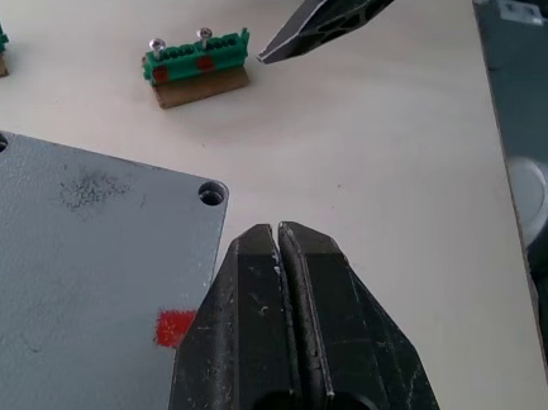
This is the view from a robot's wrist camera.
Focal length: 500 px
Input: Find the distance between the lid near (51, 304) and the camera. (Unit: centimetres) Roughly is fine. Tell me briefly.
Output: Maybe 11cm.
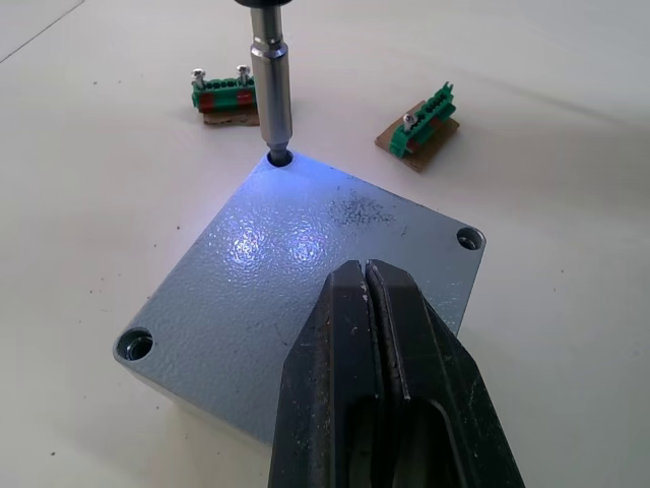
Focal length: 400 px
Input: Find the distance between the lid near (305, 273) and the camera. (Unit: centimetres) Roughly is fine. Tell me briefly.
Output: Maybe 10cm.
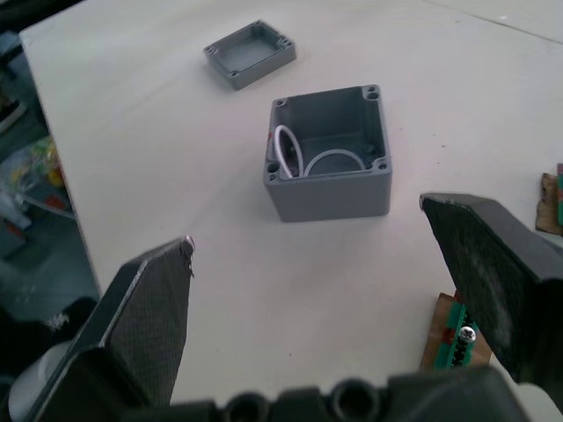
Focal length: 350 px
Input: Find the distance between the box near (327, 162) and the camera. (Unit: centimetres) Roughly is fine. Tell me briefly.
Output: Maybe 24cm.
